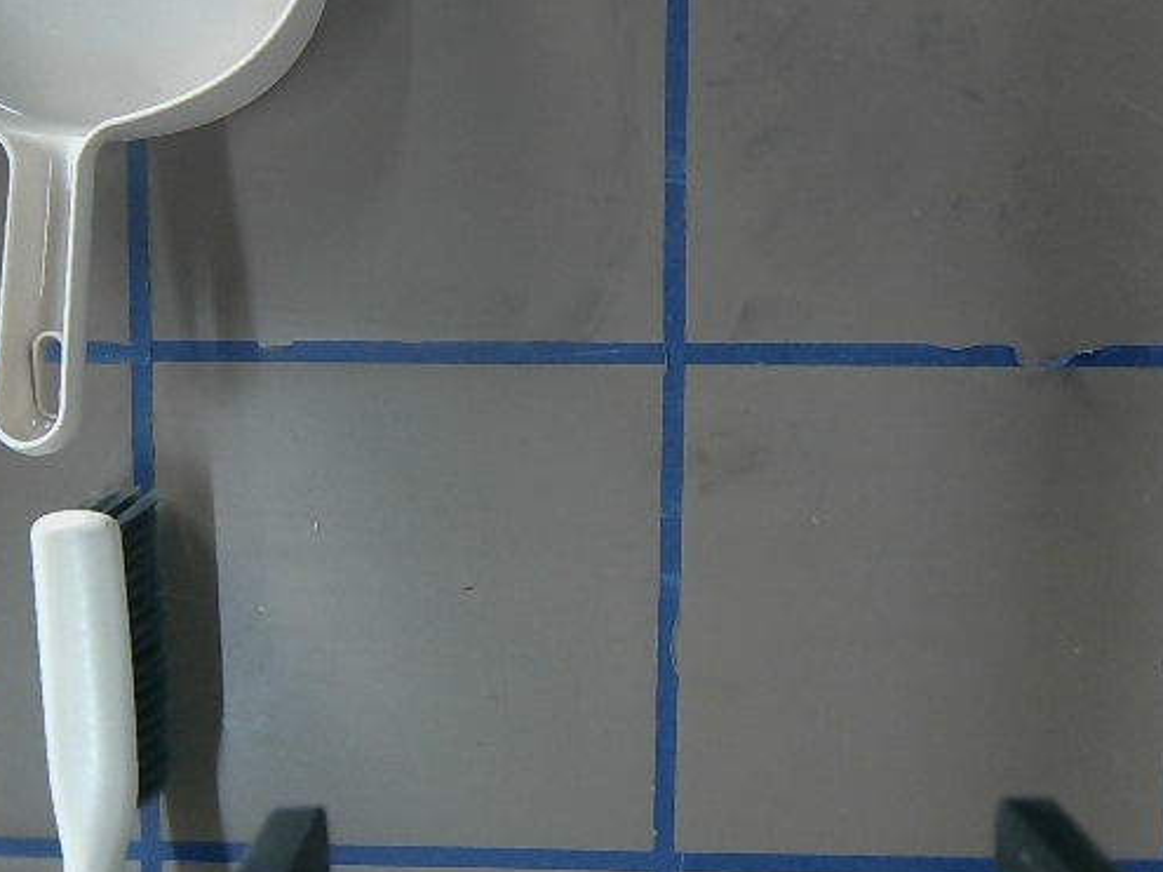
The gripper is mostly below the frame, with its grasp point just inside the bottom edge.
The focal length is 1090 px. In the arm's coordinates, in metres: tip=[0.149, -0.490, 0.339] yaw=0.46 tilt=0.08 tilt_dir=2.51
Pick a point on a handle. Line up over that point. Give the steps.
Handle: at (50, 172)
Where the gripper would land: (633, 542)
Offset right in the image ≈ -0.229 m
Offset up in the image ≈ 0.160 m
Image right, in the arm's axes = (cos(yaw), sin(yaw)) = (cos(0.46), sin(0.46)) = (0.896, 0.444)
Image up, in the arm's axes = (-sin(yaw), cos(yaw)) = (-0.444, 0.896)
Move = offset right × image right + offset up × image up = -0.229 × (0.896, 0.444) + 0.160 × (-0.444, 0.896) = (-0.276, 0.042) m
Target = tip + move = (0.149, -0.490) + (-0.276, 0.042) = (-0.127, -0.448) m
Length of the move = √((-0.276)² + 0.042²) = 0.279 m
Lined up already (within 0.02 m)? 0.279 ≥ 0.02, so no
